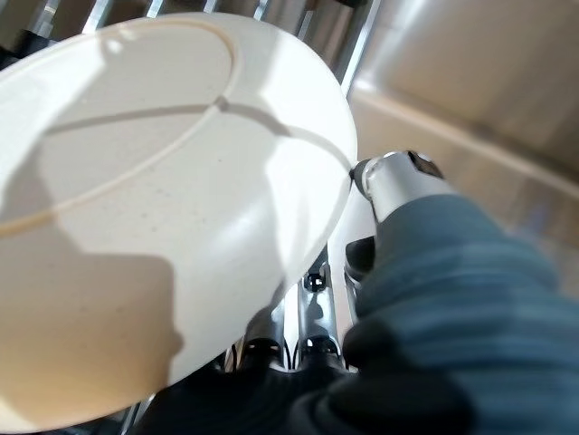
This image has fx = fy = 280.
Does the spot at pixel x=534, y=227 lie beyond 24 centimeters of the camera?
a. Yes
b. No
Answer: a.
